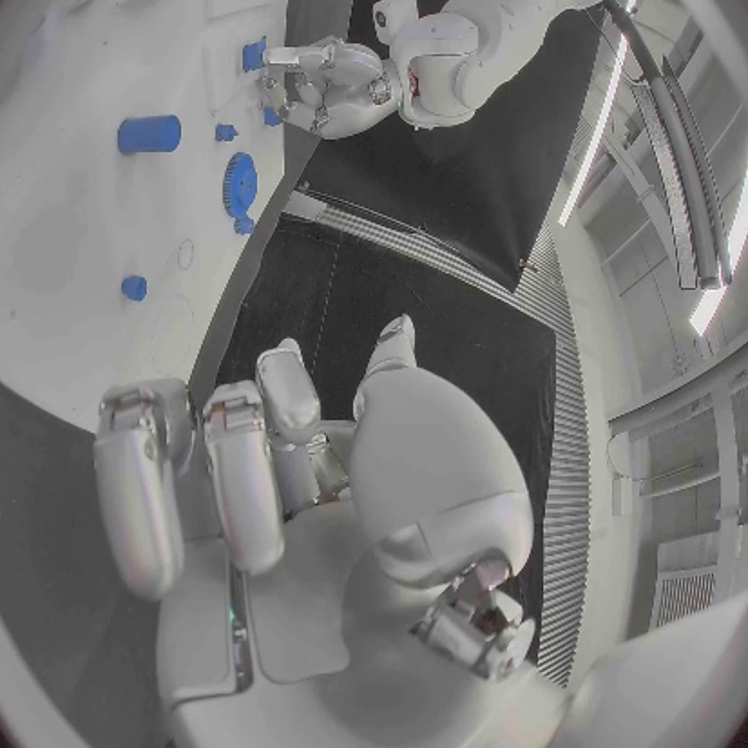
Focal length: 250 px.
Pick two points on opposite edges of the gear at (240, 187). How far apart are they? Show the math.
Physical size: about 8.1 cm
Edges: (240, 153), (240, 234)
Size in the image = 234 - 153 = 81 px
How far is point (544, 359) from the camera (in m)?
1.036
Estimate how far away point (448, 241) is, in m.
1.081
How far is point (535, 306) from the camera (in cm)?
119.1
